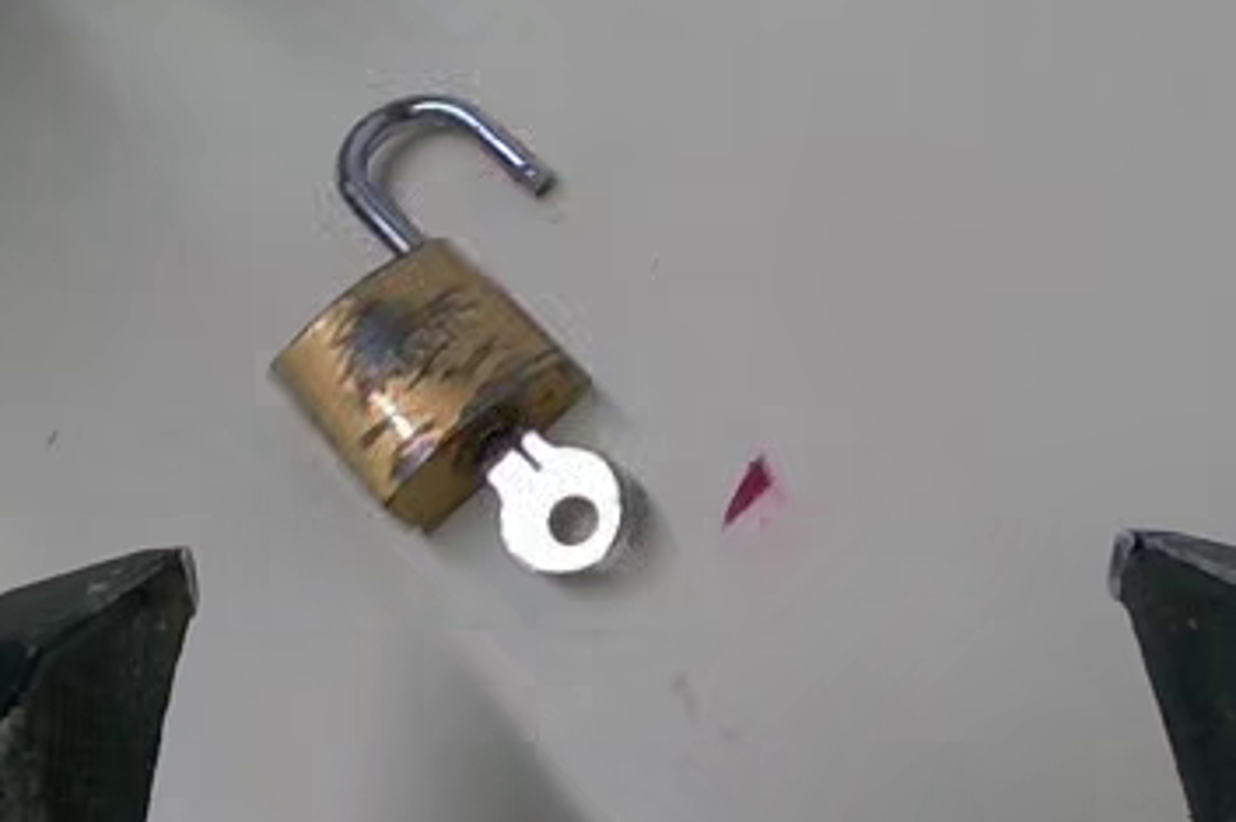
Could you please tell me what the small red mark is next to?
The padlock and its key

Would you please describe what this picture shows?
An open, scratched brass padlock with a key in its keyhole lies on a pale grey surface near a small red mark, with two dark gripper fingers at the edges of the view.

Checking: how far is the key at (558, 508) from my camera right now? I need it in centimeters. Answer in JSON.
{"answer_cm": 14.0}

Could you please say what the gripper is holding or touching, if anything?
The gripper isn't holding or touching any object.

Give your best guess for how wide the key at (558, 508) is. I need it in centimeters. Answer in JSON.
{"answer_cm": 1.5}

